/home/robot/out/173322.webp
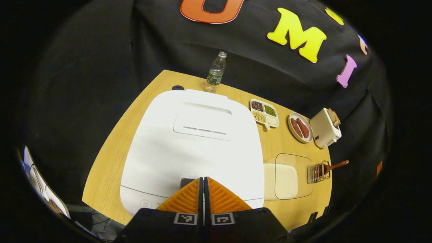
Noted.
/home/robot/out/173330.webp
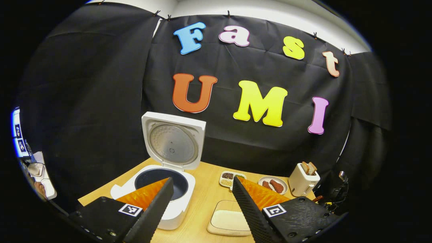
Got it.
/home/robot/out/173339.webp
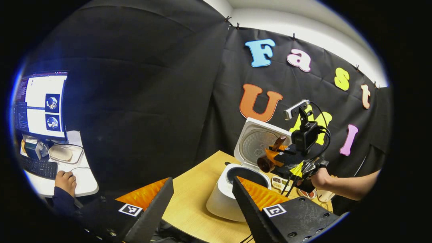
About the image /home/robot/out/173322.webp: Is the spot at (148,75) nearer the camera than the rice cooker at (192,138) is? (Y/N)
N
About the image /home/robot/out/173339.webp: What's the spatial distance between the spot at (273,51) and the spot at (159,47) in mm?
The distance separating the spot at (273,51) and the spot at (159,47) is roughly 857 mm.
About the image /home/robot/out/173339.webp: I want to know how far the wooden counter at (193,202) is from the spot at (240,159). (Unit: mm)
The segment joining the wooden counter at (193,202) and the spot at (240,159) has a length of 297 mm.
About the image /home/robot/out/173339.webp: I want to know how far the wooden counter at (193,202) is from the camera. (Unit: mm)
The wooden counter at (193,202) has a depth from the camera of 387 mm.
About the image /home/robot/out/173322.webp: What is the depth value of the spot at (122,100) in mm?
In camera coordinates, the spot at (122,100) has a depth of 593 mm.
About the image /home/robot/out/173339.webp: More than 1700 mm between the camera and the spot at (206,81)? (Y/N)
N
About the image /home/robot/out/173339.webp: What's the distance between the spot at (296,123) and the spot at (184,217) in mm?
The spot at (296,123) and the spot at (184,217) are 931 mm apart.
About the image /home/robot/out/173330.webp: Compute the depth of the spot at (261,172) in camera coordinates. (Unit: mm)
The z-distance from the camera to the spot at (261,172) is 816 mm.
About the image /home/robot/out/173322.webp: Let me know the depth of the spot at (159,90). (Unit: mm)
The distance between the lens and the spot at (159,90) is 479 mm.
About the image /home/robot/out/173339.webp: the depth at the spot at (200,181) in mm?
The camera is separated from the spot at (200,181) by 537 mm.
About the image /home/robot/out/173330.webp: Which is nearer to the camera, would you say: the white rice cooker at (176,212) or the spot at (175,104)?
Of the spot at (175,104) and the white rice cooker at (176,212), the one nearer the lens is the white rice cooker at (176,212).
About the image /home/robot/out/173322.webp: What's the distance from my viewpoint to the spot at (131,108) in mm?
In camera coordinates, the spot at (131,108) has a depth of 384 mm.
